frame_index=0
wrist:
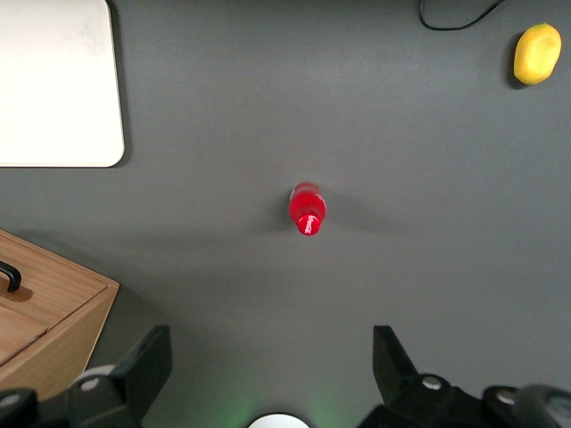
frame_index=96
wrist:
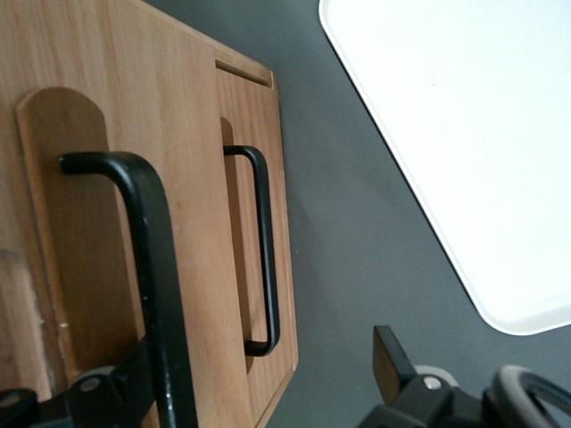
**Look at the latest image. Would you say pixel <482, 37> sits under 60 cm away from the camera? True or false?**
True

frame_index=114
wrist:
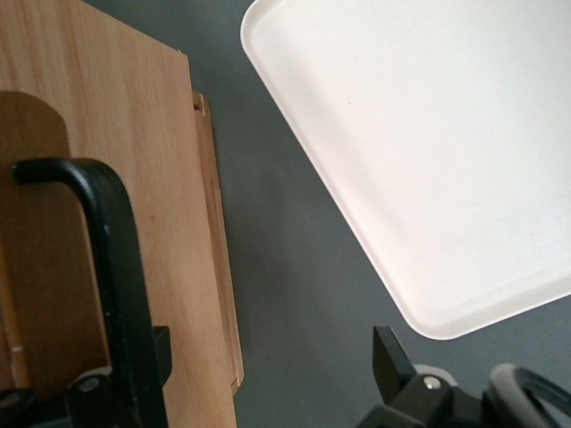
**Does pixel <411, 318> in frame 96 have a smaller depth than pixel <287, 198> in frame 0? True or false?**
True

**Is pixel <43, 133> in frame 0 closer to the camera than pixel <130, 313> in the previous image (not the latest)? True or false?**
False

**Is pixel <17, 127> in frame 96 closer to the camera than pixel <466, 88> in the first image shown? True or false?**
True

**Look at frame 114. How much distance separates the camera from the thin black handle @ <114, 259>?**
10.0 cm

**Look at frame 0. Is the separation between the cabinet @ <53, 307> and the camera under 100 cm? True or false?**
True

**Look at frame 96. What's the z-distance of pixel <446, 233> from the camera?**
33.7 cm

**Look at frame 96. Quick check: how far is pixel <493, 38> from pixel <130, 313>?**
34.7 cm

